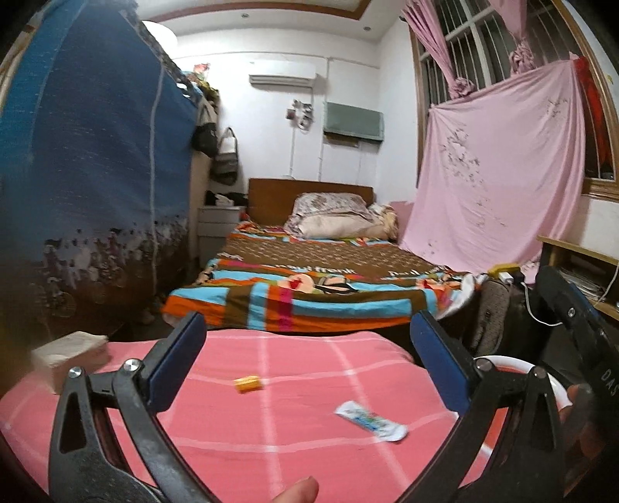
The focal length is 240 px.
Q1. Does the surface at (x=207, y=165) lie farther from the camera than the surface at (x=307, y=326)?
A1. yes

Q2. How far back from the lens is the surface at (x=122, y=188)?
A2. 798 mm

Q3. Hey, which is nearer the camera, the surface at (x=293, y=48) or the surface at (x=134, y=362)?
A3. the surface at (x=134, y=362)

